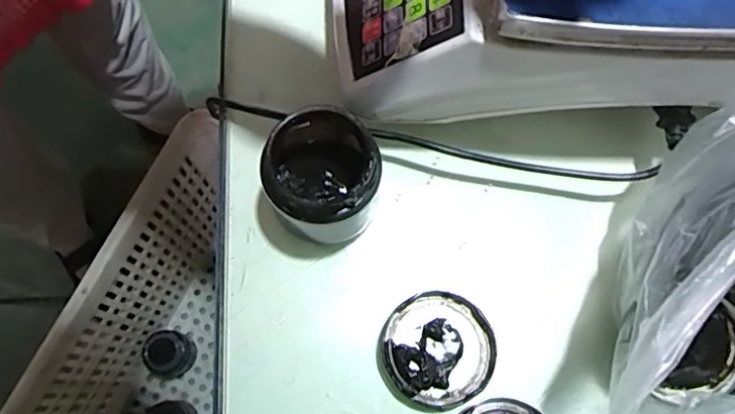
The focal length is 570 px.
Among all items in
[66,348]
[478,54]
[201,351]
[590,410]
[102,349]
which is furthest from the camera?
[201,351]

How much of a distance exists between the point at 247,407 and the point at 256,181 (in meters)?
0.14

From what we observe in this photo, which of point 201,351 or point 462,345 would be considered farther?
point 201,351

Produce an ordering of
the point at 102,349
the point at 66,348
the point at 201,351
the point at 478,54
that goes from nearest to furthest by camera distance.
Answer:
the point at 478,54 → the point at 66,348 → the point at 102,349 → the point at 201,351

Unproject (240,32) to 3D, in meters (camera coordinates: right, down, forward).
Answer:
(-0.090, -0.124, 0.405)

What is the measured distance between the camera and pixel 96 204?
3.203 feet

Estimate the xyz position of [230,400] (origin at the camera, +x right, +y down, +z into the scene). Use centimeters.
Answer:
(-8.0, 11.3, 33.3)

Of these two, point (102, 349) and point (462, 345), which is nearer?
point (462, 345)

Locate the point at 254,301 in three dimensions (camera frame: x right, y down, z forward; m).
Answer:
(-0.070, 0.059, 0.352)

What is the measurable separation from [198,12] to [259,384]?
3.521ft

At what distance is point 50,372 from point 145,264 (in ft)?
0.56

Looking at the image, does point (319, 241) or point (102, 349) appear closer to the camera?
point (319, 241)

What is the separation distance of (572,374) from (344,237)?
0.524 ft

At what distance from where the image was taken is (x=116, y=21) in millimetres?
747

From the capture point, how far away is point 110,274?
70.1 centimetres

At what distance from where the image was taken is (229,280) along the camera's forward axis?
35.2 centimetres

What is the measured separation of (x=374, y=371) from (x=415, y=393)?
0.03 meters

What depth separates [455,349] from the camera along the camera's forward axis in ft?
1.09

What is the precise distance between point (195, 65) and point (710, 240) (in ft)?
3.53

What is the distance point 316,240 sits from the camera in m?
0.36

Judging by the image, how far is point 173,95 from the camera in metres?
0.93

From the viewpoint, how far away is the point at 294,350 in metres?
0.34

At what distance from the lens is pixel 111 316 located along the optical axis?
74.7 cm
